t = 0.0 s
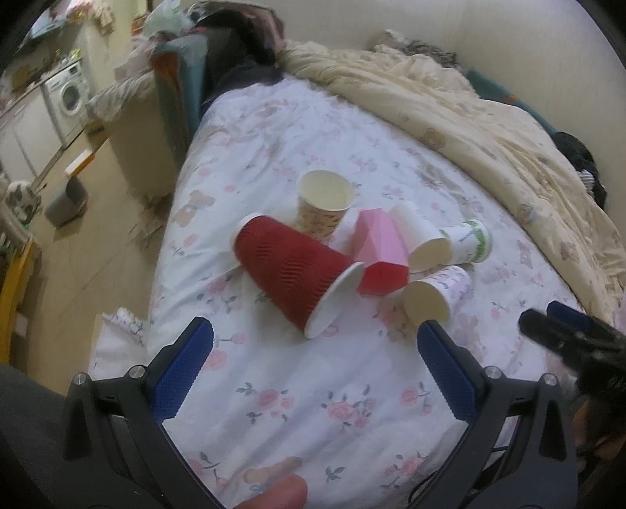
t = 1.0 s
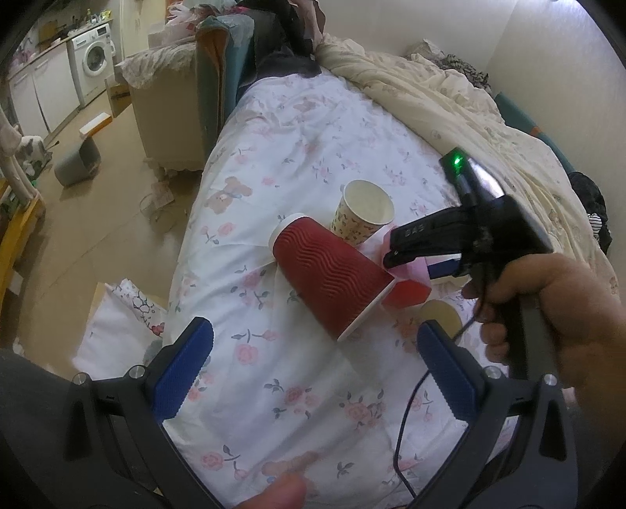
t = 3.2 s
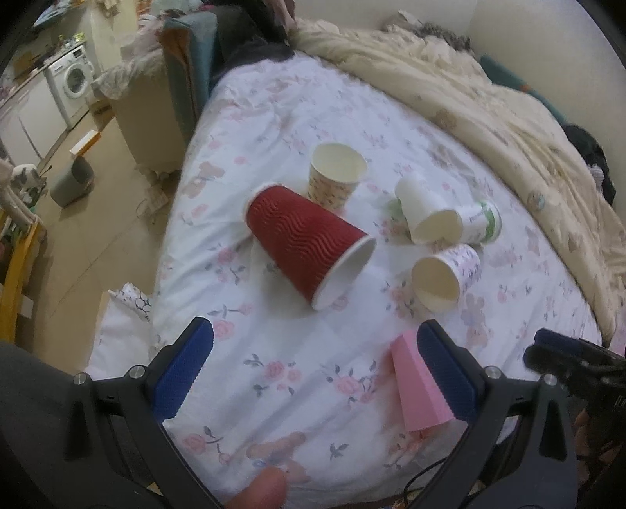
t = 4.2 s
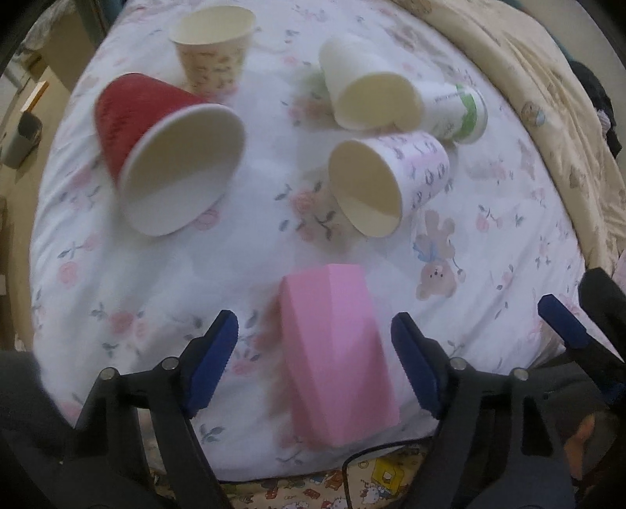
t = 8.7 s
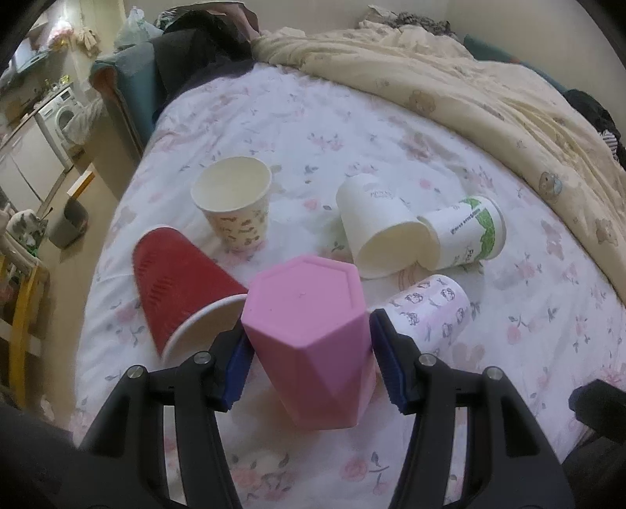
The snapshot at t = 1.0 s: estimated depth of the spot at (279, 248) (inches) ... 9.9
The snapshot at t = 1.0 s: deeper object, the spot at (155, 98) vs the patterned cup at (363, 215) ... spot at (155, 98)
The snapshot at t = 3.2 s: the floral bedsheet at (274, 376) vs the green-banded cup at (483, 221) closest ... floral bedsheet
